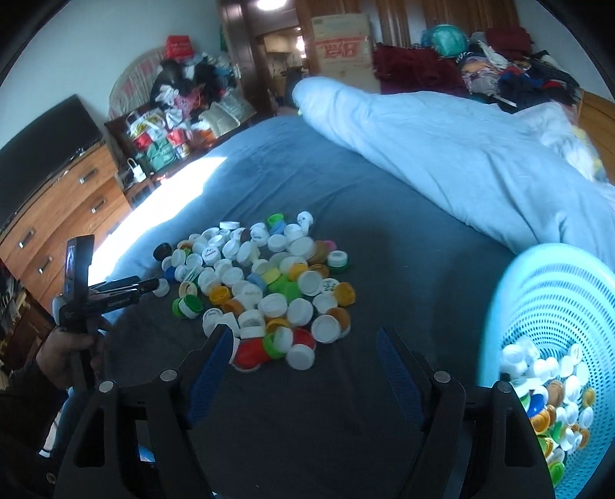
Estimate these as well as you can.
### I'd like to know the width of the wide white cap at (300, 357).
30 millimeters

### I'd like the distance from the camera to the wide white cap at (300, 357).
237 millimeters

